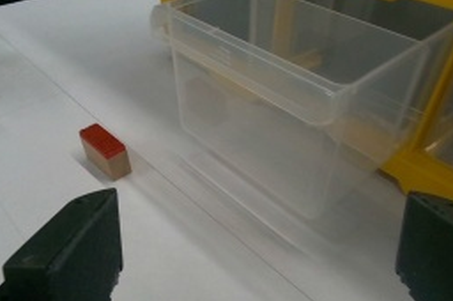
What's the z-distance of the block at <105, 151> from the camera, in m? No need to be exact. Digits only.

0.24

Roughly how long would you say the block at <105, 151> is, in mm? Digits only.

42

